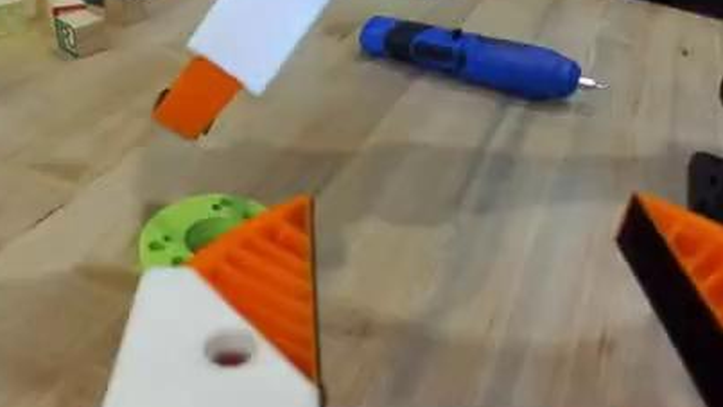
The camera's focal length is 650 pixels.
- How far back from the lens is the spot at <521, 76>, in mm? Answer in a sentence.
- The estimated depth of the spot at <521, 76> from the camera is 592 mm.
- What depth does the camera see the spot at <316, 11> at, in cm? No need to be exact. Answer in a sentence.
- The spot at <316, 11> is at a depth of 26 cm.
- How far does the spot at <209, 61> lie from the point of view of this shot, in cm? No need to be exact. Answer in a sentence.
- Relative to the camera, the spot at <209, 61> sits at a depth of 27 cm.
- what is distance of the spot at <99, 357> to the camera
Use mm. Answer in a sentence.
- Looking through the camera, the spot at <99, 357> is about 325 mm away.
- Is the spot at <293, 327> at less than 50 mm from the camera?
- No
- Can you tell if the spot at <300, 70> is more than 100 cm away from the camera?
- No
